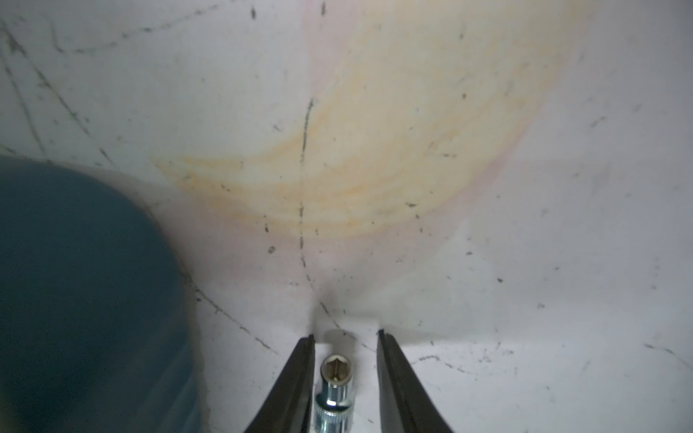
Tool tip up/down in camera frame to the small chromed socket: down
distance from camera to the small chromed socket: 9 cm
